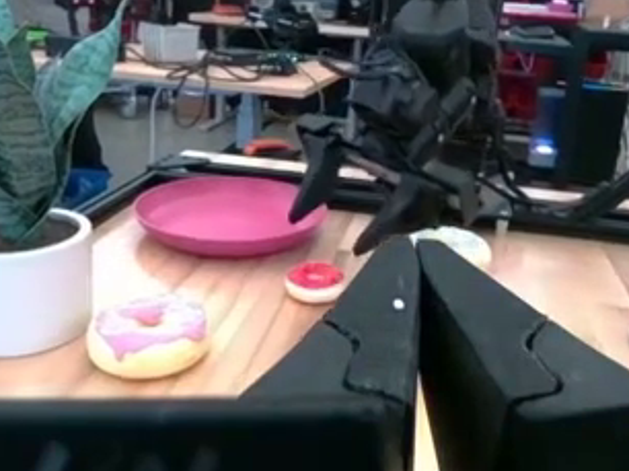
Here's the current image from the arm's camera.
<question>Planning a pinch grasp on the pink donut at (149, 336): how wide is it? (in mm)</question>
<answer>Best guess: 77 mm.</answer>
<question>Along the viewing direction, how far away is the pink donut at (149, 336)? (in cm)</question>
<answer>43.6 cm.</answer>
